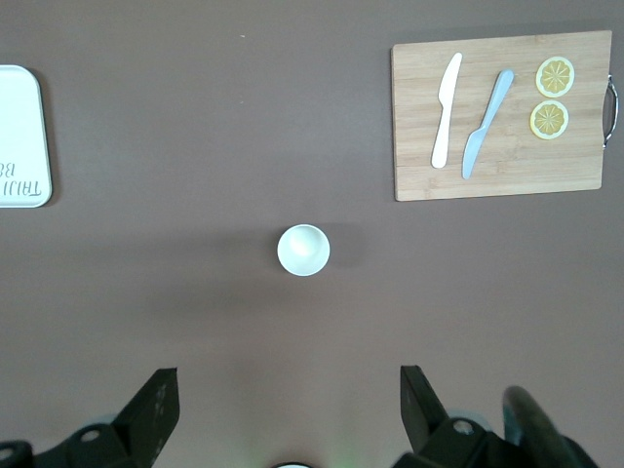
Comparing how far the point at [174, 420] and the point at [483, 18] are from the camera, the farther is the point at [483, 18].
Comparing how far the point at [362, 444] and the point at [84, 33] are from the camera, the farther is the point at [362, 444].
The photo places the point at [390, 198] at a depth of 0.620 metres.
The point at [587, 310] appears at a camera distance of 0.650 metres.
The camera's distance to the point at [183, 259] comes out to 0.638 metres.
Measured in 3D, the distance from the point at [483, 18] to the point at [183, 259] is 0.613 metres.
distance from the point at [84, 33] to the point at [362, 444] is roughly 0.838 metres
